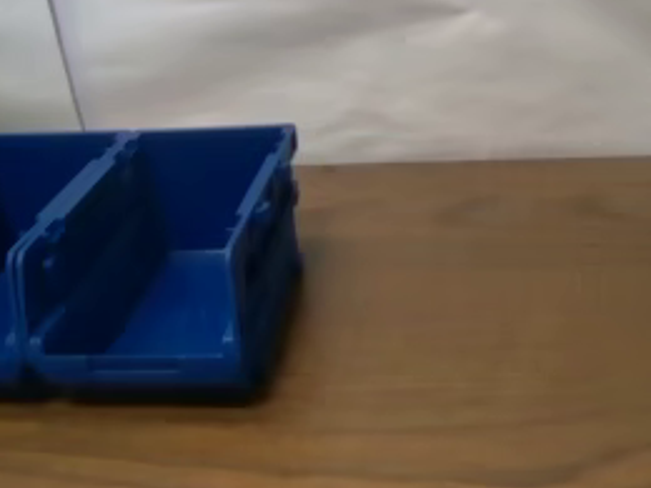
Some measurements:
Q: How far back from the lens is the spot at pixel <644, 13> (cm)? Answer in JSON.
A: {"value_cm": 52.6}
Q: How far back from the lens is the spot at pixel <361, 294> (cm)? Answer in JSON.
A: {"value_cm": 46.0}
Q: How far back from the lens is the spot at pixel <637, 61> (cm)? Answer in JSON.
A: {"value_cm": 54.2}
Q: How far back from the lens is the spot at pixel <582, 158> (cm)? Answer in JSON.
A: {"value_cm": 58.6}
Q: How far back from the lens is the spot at pixel <489, 223> (cm)? Answer in JSON.
A: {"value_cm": 52.1}
Q: How far back from the lens is the spot at pixel <261, 451> (cm)? Answer in JSON.
A: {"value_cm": 35.7}
